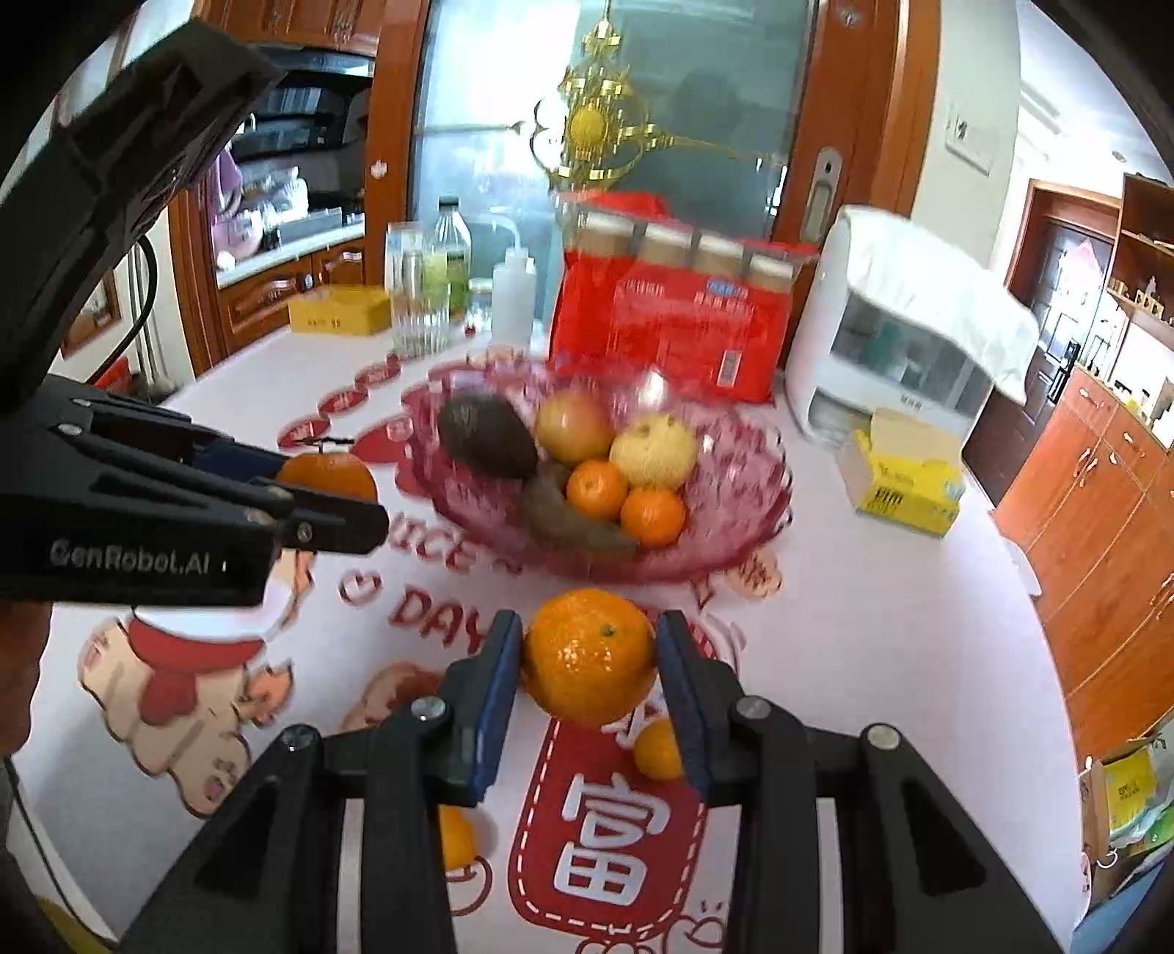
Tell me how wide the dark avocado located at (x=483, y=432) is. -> 6.3 centimeters
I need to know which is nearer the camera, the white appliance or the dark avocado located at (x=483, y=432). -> The dark avocado
